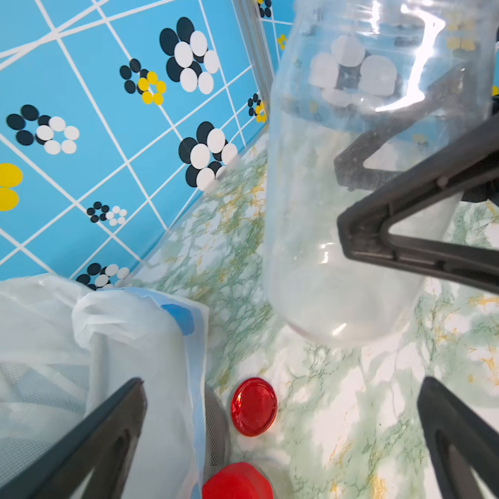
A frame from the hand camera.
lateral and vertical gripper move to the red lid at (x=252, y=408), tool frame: left 32 mm, down 286 mm
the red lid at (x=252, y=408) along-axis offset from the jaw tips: 179 mm
